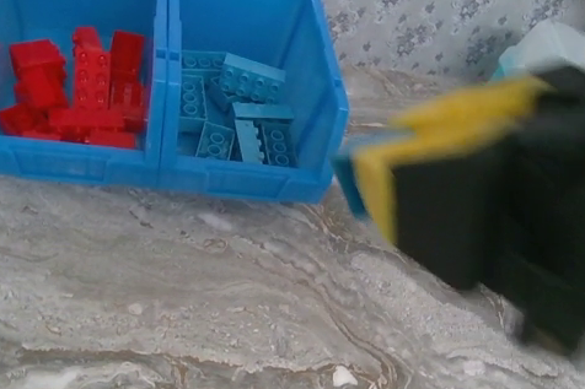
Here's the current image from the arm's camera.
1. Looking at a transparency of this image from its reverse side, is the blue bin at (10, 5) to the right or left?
right
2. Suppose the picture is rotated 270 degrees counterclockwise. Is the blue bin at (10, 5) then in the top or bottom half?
top
